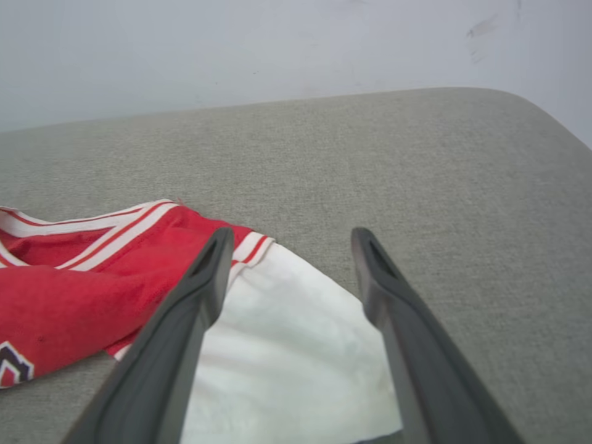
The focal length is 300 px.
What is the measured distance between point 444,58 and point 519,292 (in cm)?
45.8

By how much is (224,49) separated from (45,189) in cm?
33.7

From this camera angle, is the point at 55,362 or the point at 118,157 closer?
the point at 55,362

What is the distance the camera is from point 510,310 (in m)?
0.176

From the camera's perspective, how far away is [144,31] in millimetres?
438

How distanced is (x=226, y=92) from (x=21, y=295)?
454 millimetres

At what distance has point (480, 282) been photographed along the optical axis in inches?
7.39

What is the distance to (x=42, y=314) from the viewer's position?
141 mm

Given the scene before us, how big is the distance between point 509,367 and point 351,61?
0.477m

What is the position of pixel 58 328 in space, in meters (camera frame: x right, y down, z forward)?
(-0.117, 0.052, 0.142)

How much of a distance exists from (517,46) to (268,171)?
51.3 cm

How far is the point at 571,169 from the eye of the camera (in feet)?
0.853

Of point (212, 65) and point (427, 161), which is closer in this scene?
point (427, 161)

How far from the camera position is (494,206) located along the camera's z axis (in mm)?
230

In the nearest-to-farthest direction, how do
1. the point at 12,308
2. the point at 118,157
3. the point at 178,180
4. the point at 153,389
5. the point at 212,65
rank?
the point at 153,389 < the point at 12,308 < the point at 178,180 < the point at 118,157 < the point at 212,65

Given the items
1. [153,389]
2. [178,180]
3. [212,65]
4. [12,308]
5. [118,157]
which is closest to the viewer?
[153,389]

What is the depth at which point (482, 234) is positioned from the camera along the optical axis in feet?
0.697

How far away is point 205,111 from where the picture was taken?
36.7cm

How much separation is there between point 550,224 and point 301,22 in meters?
0.420

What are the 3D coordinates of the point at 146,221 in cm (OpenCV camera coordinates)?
(-10.3, -0.1, 20.4)

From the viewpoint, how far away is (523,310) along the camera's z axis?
17.5cm

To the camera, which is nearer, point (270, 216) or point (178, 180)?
point (270, 216)

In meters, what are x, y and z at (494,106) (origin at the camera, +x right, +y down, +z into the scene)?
(0.226, -0.131, 0.339)
